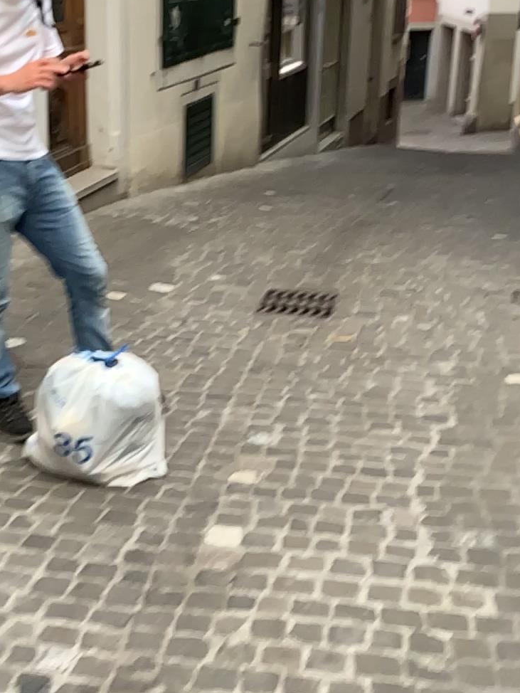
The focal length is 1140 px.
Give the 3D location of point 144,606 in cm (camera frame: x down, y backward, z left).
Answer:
(65, -280, 29)

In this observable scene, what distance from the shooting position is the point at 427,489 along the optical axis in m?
3.49

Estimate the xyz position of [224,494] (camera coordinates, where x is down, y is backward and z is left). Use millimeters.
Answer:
(450, -3447, 108)

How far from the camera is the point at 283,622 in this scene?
2.74 metres

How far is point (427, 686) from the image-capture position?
2.49 meters

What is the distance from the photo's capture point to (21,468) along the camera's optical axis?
141 inches

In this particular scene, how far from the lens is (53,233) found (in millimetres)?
3715

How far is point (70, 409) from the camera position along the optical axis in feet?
11.0

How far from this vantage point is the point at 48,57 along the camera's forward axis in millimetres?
3417

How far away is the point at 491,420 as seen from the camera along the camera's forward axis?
4060 millimetres

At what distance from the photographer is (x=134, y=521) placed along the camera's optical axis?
3262 mm
